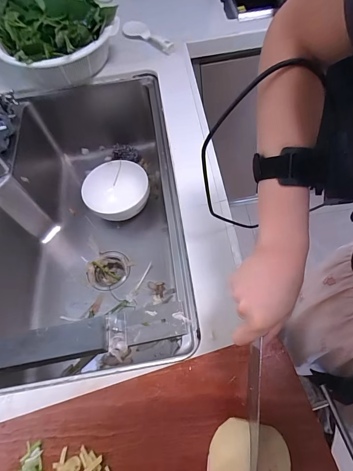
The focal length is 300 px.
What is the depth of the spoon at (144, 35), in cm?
82.6
